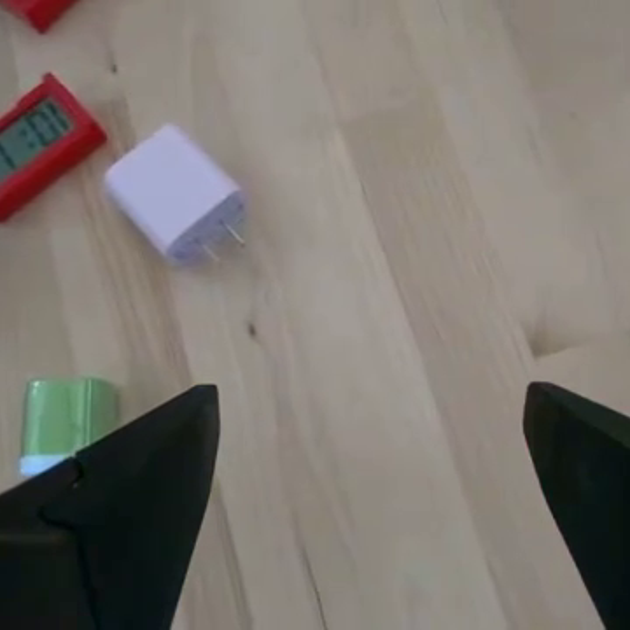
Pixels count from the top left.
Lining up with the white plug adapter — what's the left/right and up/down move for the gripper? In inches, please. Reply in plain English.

You'd go 3.0 in to the left and 0.9 in up.

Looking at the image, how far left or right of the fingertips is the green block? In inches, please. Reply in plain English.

My estimate is 4.2 in to the left.

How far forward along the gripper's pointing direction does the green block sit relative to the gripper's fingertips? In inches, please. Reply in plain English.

Around 3.5 in forward.

